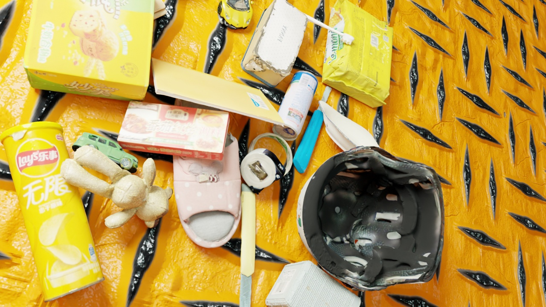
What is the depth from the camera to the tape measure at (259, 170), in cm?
65.8
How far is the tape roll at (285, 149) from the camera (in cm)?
70.8
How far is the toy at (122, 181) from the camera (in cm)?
52.3
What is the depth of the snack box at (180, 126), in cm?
58.6
